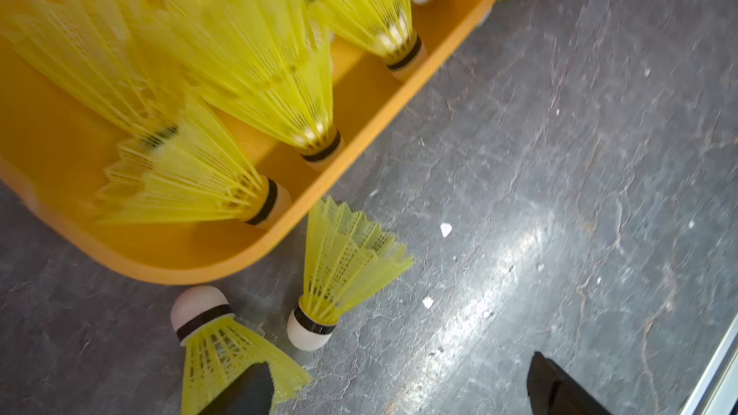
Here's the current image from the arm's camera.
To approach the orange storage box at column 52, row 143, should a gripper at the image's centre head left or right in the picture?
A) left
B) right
A) left
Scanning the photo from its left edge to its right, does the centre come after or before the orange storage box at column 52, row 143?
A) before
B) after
B) after
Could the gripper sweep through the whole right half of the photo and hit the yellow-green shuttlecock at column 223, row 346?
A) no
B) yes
A) no
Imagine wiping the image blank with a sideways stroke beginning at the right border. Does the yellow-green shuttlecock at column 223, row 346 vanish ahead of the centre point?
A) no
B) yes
A) no
